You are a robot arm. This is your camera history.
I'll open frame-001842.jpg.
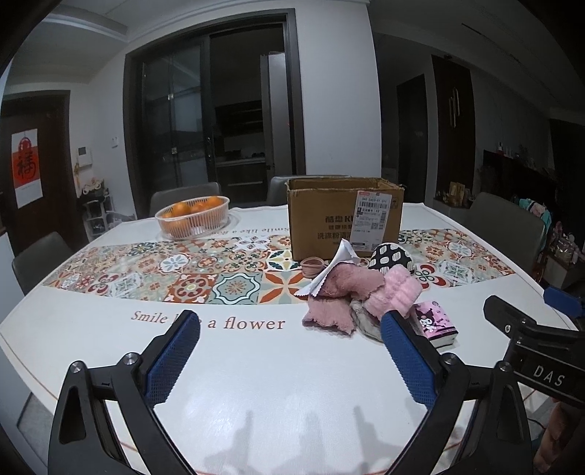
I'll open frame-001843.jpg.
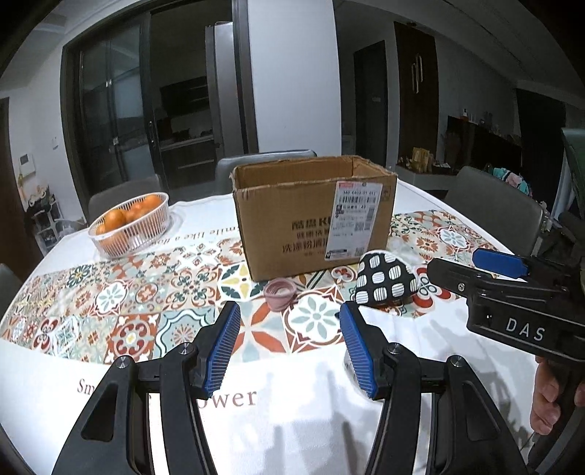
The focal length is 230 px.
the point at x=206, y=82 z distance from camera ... 247cm
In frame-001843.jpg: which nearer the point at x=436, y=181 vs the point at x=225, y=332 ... the point at x=225, y=332
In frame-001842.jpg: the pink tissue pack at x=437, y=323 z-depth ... 24cm
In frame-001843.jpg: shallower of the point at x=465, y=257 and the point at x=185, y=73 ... the point at x=465, y=257
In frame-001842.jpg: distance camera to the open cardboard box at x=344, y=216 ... 42cm
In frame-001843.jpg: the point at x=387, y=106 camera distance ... 224cm
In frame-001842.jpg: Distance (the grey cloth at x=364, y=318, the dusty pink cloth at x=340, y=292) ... 6cm
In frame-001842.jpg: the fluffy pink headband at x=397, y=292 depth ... 24cm
